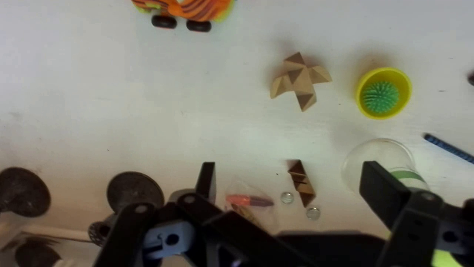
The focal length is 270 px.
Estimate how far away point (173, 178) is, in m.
0.426
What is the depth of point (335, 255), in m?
0.083
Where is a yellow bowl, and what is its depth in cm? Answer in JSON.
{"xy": [402, 90], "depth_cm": 31.0}
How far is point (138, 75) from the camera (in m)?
0.377
